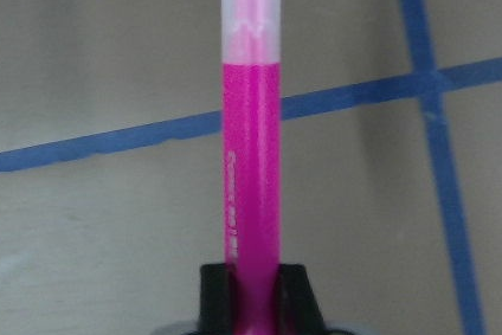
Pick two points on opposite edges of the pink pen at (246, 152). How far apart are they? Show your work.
Actual size ~ 1.4 cm
Edge pixels: (224, 152), (278, 152)
Size in pixels = 278 - 224 = 54 px
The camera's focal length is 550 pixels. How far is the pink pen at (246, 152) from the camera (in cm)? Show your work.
Distance = focal length * actual size / size in pixels = 550 * 1.4 / 54 = 14.3 cm
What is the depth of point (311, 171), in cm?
24.8
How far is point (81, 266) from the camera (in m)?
0.27
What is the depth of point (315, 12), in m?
0.24
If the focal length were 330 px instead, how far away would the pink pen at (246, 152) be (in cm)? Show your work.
Distance = focal length * actual size / size in pixels = 330 * 1.4 / 54 = 8.6 cm
